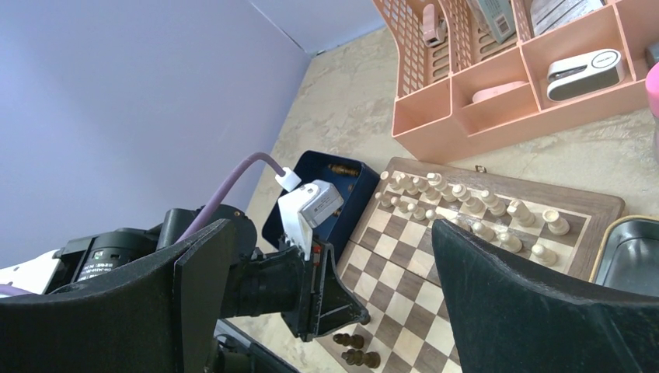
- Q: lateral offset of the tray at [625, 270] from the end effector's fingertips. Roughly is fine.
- right: 24 cm
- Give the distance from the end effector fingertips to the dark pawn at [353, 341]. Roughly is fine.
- 30 cm
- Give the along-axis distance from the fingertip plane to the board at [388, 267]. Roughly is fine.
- 11 cm
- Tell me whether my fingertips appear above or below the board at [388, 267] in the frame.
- above
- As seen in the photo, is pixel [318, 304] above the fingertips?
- no
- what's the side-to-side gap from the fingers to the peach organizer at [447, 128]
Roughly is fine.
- right: 14 cm
